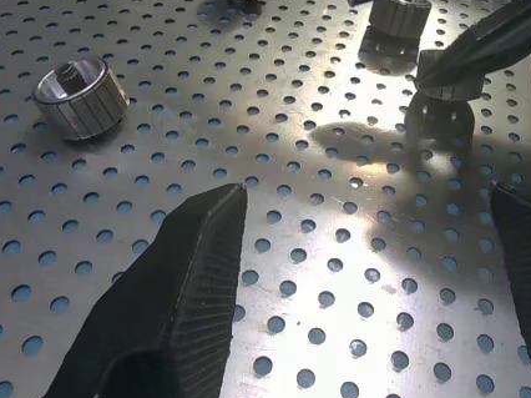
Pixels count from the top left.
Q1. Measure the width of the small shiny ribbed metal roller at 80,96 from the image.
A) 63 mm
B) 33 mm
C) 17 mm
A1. B

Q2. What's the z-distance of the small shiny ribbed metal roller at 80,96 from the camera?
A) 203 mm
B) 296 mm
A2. A

